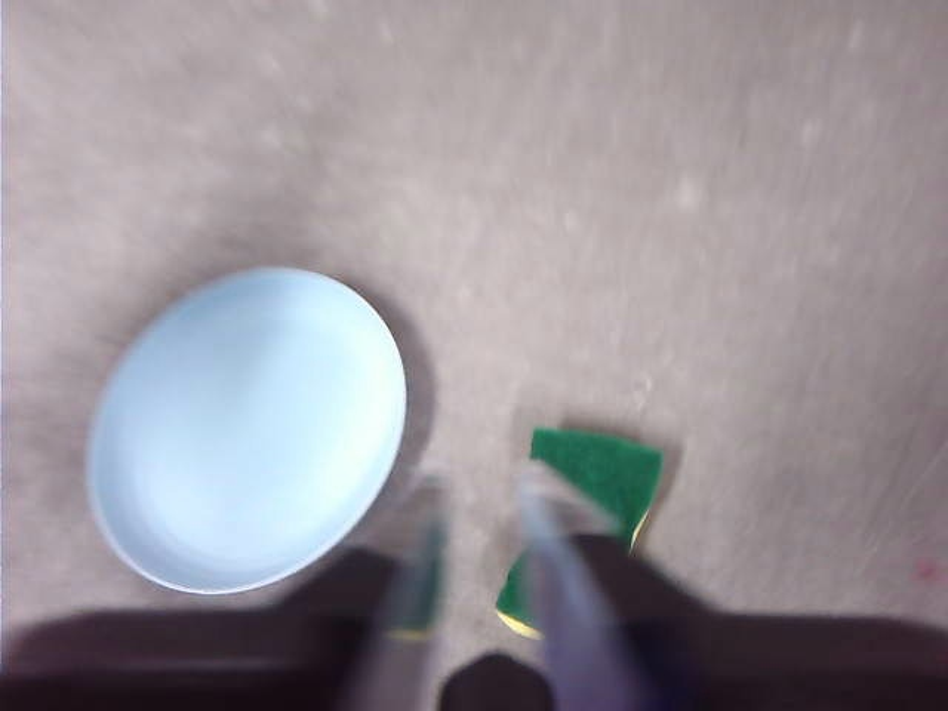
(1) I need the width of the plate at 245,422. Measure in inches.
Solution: Somewhere near 7.9 in.
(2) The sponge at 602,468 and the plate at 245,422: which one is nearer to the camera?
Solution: It looks like the sponge is nearer.
